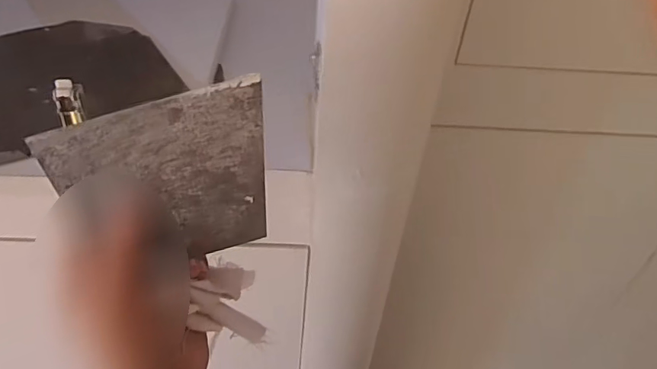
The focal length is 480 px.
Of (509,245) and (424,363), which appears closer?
(509,245)

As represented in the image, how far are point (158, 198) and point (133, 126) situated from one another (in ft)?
0.154

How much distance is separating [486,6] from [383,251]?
12.89 inches

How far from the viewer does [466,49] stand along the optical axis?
0.637 metres

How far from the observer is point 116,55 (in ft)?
1.766

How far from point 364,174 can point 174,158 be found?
202mm

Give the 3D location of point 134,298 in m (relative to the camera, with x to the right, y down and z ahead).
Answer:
(-0.119, 0.070, 0.296)

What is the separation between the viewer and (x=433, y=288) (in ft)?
3.149

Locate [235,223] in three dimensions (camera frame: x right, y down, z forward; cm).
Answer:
(-5.7, 2.4, 29.9)

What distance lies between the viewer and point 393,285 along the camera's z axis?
96.9cm

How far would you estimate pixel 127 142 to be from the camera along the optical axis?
0.299 m

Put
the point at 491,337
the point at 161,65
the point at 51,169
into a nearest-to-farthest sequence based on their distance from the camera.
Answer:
the point at 51,169
the point at 161,65
the point at 491,337

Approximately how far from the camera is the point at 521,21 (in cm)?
59.8

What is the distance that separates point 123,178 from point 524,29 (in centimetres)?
51.7

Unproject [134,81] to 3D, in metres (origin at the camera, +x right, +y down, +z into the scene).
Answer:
(-0.200, -0.106, 0.498)

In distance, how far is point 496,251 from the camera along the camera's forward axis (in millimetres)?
887

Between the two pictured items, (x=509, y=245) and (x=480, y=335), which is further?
(x=480, y=335)

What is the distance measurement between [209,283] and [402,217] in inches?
11.82

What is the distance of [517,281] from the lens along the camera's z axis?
0.886 meters

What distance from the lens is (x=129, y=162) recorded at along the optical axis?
298mm

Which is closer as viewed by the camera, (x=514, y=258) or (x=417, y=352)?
(x=514, y=258)

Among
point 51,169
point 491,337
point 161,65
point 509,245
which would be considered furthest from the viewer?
point 491,337
